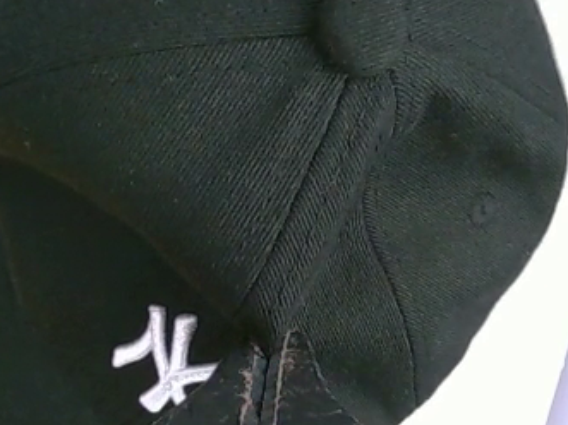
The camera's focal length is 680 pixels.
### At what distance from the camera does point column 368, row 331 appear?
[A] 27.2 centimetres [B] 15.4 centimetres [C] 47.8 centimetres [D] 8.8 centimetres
[B] 15.4 centimetres

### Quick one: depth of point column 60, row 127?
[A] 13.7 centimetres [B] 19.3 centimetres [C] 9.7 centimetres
[A] 13.7 centimetres

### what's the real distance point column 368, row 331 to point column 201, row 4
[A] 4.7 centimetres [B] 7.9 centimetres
[B] 7.9 centimetres

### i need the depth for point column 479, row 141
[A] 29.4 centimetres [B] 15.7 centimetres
[B] 15.7 centimetres

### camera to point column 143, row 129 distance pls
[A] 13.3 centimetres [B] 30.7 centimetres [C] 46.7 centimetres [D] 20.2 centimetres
[A] 13.3 centimetres

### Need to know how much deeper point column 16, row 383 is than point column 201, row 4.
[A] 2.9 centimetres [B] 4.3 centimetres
[B] 4.3 centimetres

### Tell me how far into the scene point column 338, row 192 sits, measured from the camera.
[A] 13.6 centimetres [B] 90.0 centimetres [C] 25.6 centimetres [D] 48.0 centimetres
[A] 13.6 centimetres

